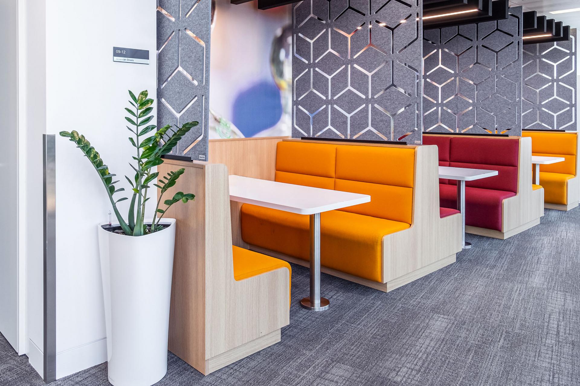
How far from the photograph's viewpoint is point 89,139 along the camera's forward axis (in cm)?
216

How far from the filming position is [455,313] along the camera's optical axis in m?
2.85

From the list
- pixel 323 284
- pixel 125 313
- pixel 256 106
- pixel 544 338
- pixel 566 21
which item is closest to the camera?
pixel 125 313

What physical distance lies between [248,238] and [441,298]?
1.70 metres

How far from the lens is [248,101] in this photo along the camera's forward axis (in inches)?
164

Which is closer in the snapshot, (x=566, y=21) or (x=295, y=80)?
(x=295, y=80)

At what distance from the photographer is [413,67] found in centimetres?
353

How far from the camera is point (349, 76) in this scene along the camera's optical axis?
3969mm

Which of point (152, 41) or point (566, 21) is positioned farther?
point (566, 21)

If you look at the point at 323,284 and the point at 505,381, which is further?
the point at 323,284

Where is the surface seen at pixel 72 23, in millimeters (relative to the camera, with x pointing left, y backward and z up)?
(935, -2041, 728)

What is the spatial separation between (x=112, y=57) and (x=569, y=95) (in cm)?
685

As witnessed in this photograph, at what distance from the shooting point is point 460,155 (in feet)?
16.6

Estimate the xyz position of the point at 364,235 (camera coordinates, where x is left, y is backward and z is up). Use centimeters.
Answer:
(-49, -313, -28)

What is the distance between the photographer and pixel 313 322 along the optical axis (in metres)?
2.73

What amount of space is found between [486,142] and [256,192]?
3.00 m

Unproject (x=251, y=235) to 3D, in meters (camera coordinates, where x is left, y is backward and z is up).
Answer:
(0.33, -4.07, -0.37)

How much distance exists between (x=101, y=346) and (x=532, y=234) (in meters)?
4.25

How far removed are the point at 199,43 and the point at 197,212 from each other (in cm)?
80

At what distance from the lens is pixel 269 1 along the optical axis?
408cm

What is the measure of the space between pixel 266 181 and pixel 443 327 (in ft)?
5.17

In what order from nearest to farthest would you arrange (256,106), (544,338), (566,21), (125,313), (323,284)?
(125,313) → (544,338) → (323,284) → (256,106) → (566,21)

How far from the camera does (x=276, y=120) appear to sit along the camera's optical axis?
443cm
